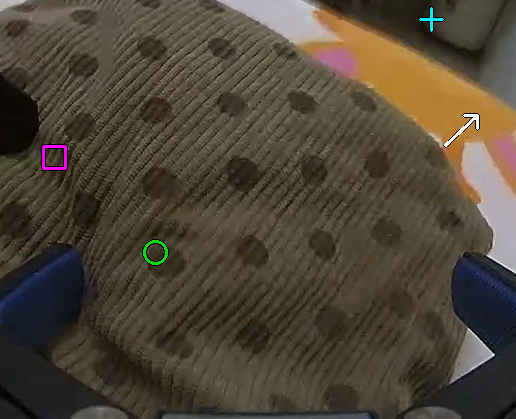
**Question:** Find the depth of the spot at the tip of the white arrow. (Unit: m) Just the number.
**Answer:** 0.345

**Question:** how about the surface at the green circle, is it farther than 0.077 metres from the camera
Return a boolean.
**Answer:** true

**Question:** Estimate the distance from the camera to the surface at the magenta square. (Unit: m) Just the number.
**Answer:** 0.169

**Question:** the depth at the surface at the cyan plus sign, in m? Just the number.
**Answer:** 1.806

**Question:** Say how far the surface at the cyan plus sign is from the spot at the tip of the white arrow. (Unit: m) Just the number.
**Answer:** 1.639

